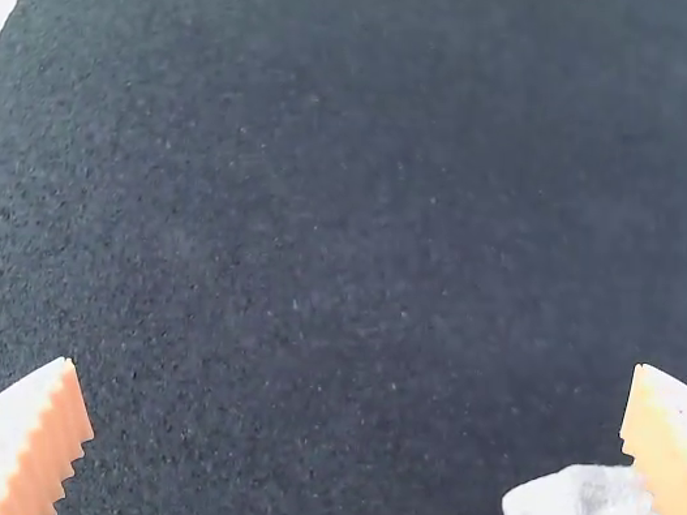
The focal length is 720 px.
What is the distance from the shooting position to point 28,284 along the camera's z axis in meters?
0.260

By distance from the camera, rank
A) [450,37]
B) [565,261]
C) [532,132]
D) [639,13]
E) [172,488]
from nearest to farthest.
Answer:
1. [172,488]
2. [565,261]
3. [532,132]
4. [450,37]
5. [639,13]

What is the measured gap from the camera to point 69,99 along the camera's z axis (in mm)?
317

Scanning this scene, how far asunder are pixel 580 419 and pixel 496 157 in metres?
0.129

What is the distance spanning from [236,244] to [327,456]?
0.303ft

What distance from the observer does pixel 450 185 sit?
0.311 metres

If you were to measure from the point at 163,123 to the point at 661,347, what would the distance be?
0.241 m

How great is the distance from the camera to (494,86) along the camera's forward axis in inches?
13.84

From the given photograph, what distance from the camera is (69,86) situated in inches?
12.70

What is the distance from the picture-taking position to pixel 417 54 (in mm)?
358

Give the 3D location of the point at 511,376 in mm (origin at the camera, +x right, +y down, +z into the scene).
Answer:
(63, 45, 264)

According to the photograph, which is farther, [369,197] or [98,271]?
[369,197]

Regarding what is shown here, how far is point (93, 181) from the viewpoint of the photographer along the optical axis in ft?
0.957

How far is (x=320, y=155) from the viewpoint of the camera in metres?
0.311

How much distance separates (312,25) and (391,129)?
0.274ft

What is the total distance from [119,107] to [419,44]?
0.158m

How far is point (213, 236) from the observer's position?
282 mm

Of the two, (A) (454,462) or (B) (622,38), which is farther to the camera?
(B) (622,38)

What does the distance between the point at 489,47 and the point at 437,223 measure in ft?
0.422

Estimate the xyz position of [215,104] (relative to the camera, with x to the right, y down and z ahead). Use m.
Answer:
(-0.059, -0.071, 0.323)

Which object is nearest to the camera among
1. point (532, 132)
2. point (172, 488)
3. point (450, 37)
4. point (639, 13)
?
point (172, 488)

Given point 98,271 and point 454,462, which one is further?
point 98,271

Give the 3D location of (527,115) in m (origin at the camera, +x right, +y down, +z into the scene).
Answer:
(0.091, -0.071, 0.343)
